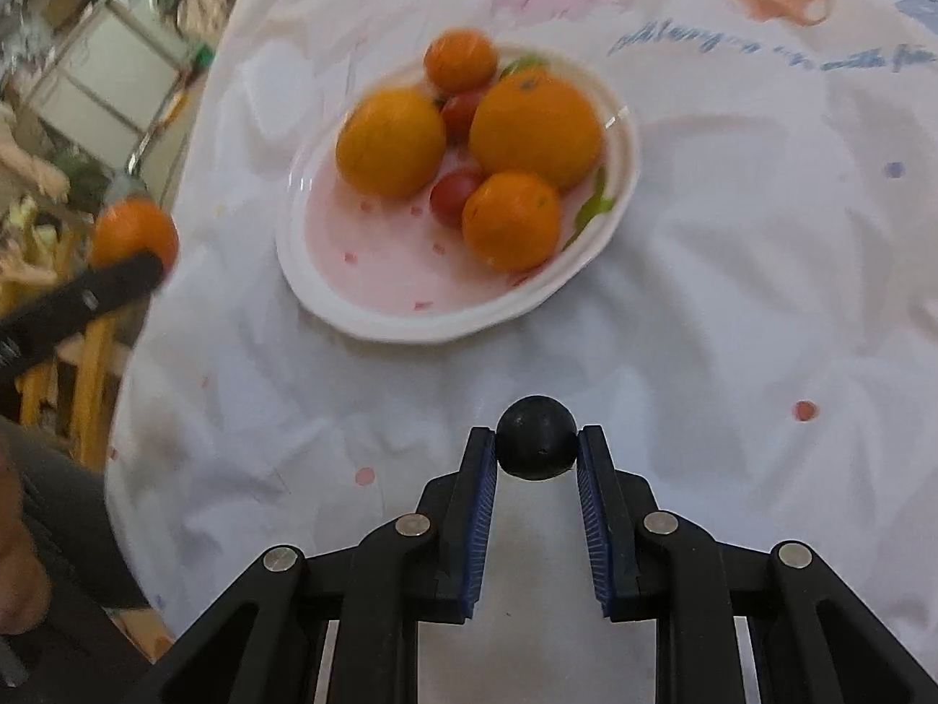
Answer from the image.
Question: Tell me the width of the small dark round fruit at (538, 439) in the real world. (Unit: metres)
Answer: 0.023 m.

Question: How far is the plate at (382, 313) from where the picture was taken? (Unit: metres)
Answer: 0.188 m.

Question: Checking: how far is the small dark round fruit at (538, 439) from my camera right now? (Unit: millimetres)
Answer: 118 mm.

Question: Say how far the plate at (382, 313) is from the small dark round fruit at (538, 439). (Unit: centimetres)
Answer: 10.5 cm.

